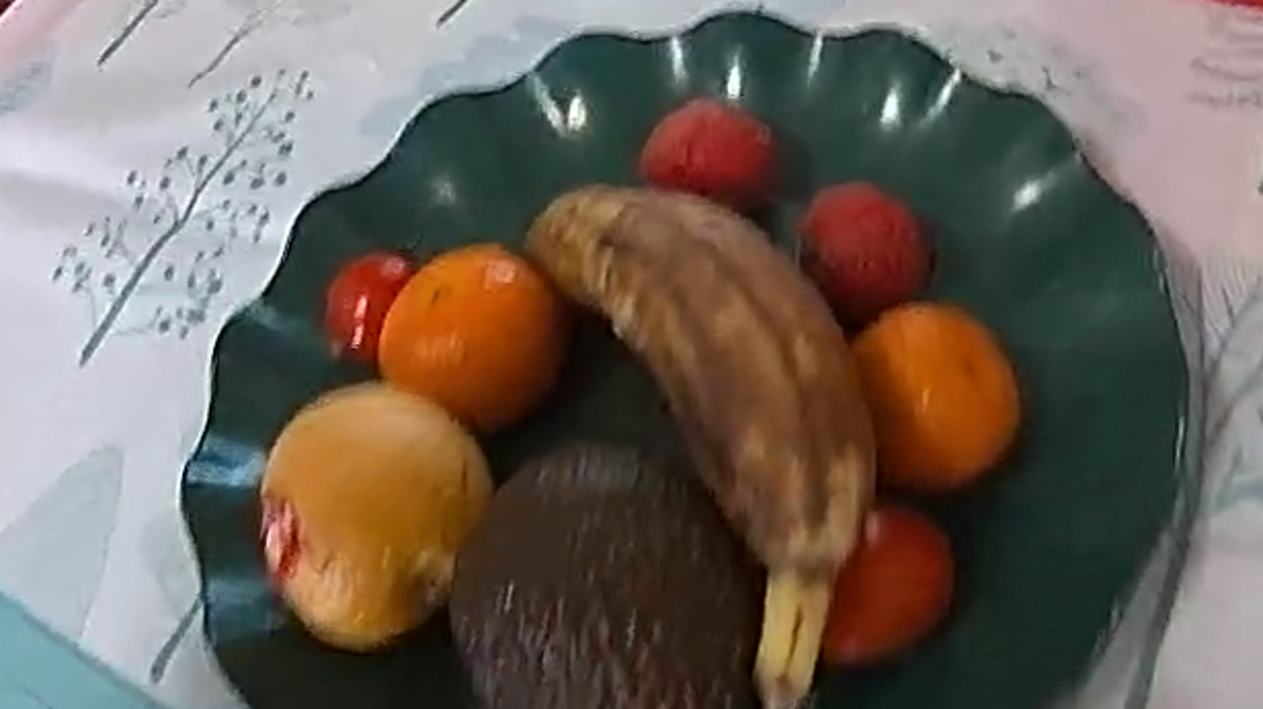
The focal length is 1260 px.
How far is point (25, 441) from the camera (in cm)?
34.2
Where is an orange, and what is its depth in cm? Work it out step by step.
Pixel: (931, 367)
Edge pixels: (921, 301), (961, 485)
Apparent size = √((961 − 921)² + (485 − 301)²) = 188 px
Physical size ≈ 4.1 cm
Distance = focal length × physical size / apparent size = 1260 × 4.1 / 188 = 27.5 cm
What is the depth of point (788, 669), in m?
0.23
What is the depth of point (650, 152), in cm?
32.0
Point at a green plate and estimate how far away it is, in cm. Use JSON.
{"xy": [1044, 248], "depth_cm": 30.1}
